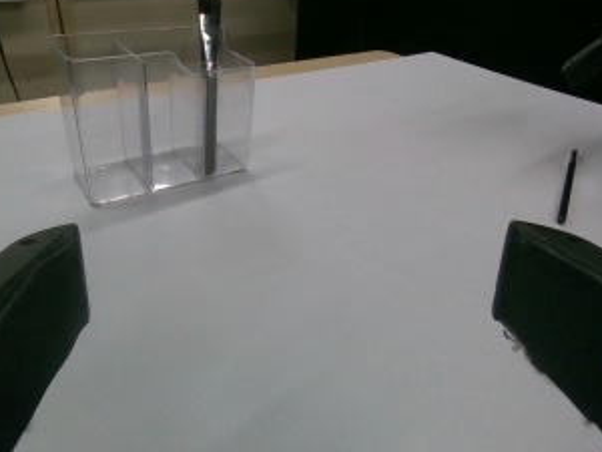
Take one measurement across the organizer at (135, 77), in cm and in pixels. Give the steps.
Physical size ≈ 11.2 cm
Edge pixels: (148, 30), (173, 184)
Size in pixels = √((173 − 148)² + (184 − 30)²) = 156 px
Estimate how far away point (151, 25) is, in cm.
154.0
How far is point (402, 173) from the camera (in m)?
0.369
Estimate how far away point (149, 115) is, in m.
0.282
